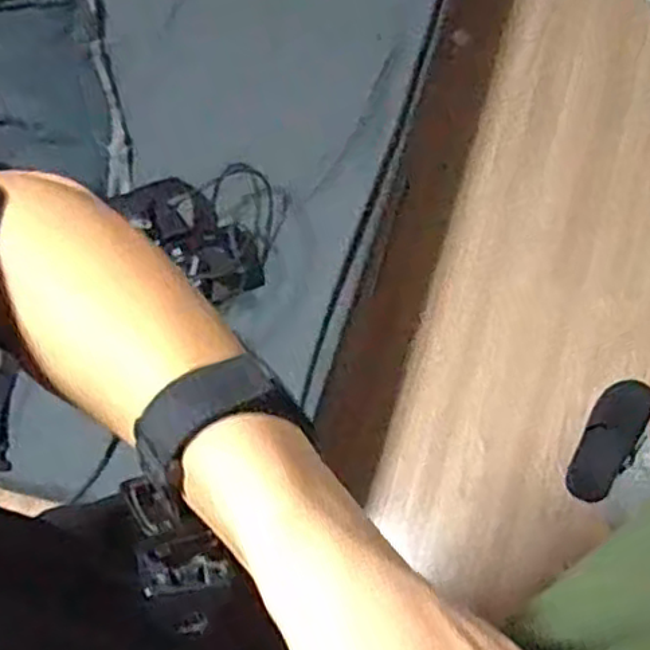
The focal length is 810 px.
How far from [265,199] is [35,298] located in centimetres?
93.1

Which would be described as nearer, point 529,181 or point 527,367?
point 527,367

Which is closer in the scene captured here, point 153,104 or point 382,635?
point 382,635

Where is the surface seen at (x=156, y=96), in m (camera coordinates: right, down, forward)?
(-0.258, -0.359, 1.441)

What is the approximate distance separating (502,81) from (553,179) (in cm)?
25.1

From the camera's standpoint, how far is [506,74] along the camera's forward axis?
69.97 inches

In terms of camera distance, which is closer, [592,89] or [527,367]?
[527,367]

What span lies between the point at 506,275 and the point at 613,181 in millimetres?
291

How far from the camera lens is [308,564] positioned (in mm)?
247

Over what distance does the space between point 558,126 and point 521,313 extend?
0.42 metres

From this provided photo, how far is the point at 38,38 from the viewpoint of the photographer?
4.417ft

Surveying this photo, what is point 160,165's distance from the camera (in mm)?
1412

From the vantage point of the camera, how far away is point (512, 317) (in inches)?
63.51

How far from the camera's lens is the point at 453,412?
1.51m

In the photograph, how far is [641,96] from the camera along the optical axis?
168.3 cm

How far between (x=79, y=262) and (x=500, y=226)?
144.2 centimetres

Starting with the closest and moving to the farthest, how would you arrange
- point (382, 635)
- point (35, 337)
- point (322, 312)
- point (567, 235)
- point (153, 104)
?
point (382, 635) < point (35, 337) < point (322, 312) < point (153, 104) < point (567, 235)

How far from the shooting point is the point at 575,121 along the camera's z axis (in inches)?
67.79

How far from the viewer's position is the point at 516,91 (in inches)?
69.24

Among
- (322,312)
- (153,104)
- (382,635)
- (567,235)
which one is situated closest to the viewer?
(382,635)

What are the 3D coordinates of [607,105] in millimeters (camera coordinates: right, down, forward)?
(600, -459, 1707)

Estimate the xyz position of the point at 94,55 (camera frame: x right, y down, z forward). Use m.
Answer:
(-0.330, -0.392, 1.360)

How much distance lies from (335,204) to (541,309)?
1.768 ft
